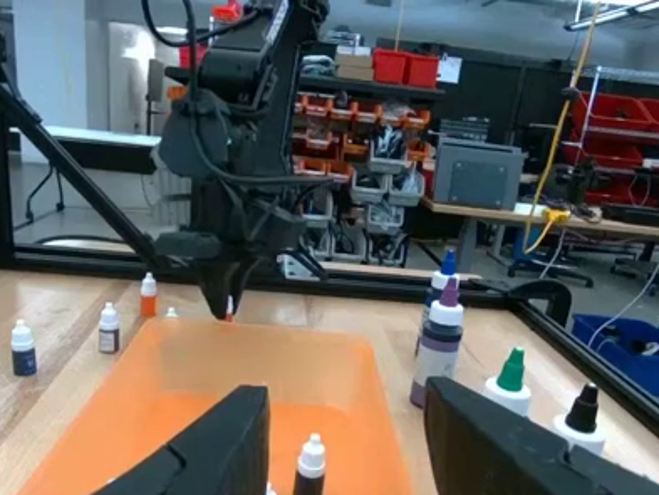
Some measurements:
would 20 cm of forward travel leave the gripper short of the bottle at pixel column 440, row 343
(Y/N) -> Y.
What direction, left or right, puts the gripper in line with the bottle at pixel column 440, row 343? Answer in a sentence. -> To grasp the bottle at pixel column 440, row 343, the jaws have to slide right.
